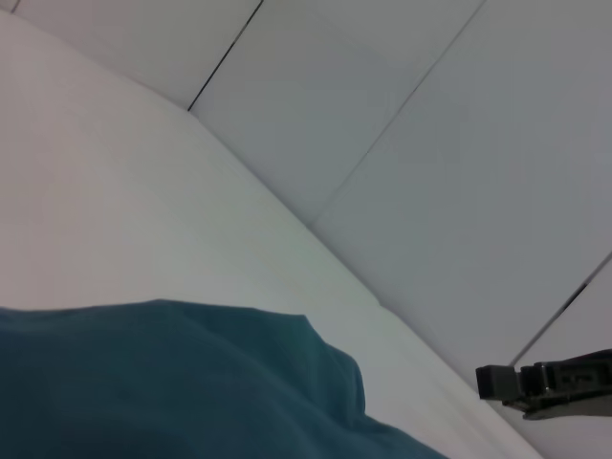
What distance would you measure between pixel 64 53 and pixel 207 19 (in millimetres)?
301

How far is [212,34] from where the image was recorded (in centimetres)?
110.3

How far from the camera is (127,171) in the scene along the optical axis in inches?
23.72

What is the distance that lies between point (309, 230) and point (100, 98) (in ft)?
1.258

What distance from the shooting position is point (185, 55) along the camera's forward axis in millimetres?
1093

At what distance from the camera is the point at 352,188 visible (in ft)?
3.176

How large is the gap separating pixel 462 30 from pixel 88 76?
569 mm

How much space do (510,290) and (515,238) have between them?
73 mm

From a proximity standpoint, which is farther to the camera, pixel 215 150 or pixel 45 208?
pixel 215 150

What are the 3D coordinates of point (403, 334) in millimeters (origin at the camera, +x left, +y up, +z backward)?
(-141, -137, -795)

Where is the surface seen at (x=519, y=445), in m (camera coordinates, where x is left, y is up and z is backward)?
(-0.267, -0.257, -0.715)

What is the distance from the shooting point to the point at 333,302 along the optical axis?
70.1 cm

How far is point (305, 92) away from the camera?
1.047 meters

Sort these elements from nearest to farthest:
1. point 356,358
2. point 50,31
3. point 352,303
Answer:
point 356,358, point 352,303, point 50,31

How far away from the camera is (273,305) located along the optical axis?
549 millimetres

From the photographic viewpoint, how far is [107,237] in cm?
43.8

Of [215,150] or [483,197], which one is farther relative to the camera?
[215,150]
